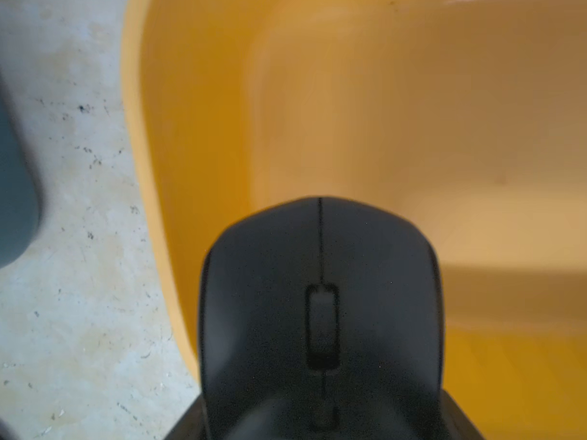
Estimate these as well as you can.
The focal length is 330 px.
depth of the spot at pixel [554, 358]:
14cm
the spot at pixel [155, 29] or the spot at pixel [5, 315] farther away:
The spot at pixel [5, 315]
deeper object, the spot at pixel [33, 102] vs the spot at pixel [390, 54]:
The spot at pixel [33, 102]
